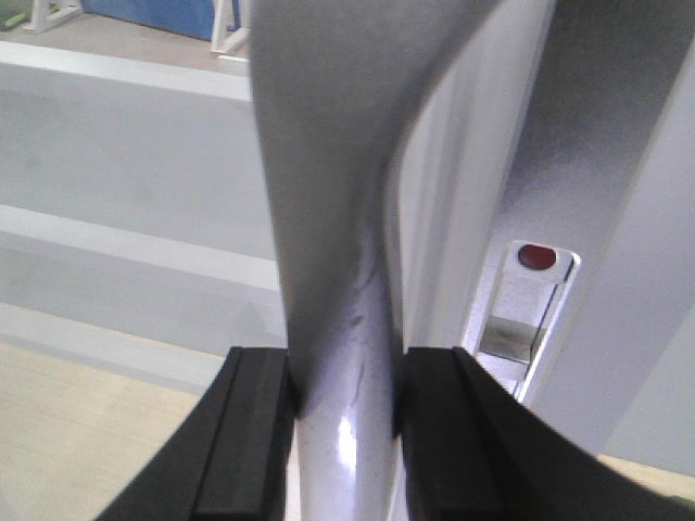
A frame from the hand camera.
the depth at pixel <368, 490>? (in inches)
4.7 in or so.

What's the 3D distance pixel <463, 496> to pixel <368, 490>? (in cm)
Around 5.4 cm, point to point.

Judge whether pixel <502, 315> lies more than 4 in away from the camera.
Yes.

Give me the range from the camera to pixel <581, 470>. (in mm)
Pixel <581, 470> sits about 70 mm away.

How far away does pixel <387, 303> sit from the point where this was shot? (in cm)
Around 9.0 cm.

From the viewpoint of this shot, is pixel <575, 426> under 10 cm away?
No.

